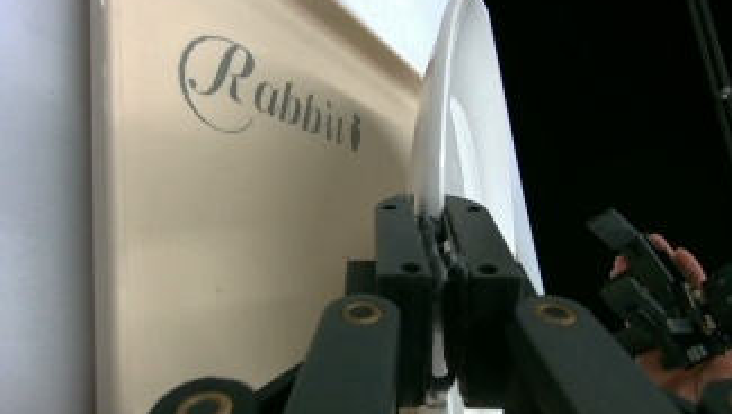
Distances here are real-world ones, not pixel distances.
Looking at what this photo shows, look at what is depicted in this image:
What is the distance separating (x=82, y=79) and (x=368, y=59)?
0.158 m

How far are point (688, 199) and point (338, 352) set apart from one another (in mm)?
1126

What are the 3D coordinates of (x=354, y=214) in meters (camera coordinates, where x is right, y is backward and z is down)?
(-0.005, -0.212, 0.003)

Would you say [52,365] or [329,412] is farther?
[52,365]

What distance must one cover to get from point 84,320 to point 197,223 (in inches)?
1.49

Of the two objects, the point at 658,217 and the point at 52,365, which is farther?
the point at 658,217

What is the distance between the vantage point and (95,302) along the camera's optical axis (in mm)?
100

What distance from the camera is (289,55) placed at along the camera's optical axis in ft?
0.611

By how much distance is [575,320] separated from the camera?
0.070 metres

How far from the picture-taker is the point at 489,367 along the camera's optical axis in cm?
8.4

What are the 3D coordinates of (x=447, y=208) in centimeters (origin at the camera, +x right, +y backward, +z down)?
(2.1, -12.8, 0.0)

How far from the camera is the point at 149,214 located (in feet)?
0.393

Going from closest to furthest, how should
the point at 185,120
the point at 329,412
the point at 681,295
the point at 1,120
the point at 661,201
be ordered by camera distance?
the point at 329,412
the point at 1,120
the point at 185,120
the point at 681,295
the point at 661,201

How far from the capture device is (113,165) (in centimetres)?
10.3

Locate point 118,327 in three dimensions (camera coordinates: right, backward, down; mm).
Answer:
(-49, -100, 24)

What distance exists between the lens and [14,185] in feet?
0.313

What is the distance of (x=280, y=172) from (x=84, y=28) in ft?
0.237

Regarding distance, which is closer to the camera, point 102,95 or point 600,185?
point 102,95

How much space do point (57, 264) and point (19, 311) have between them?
1.1 centimetres

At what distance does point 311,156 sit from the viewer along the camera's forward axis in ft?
0.621

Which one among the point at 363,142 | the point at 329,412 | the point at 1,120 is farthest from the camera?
the point at 363,142

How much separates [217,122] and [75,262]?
58mm

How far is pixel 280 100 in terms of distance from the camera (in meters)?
0.177
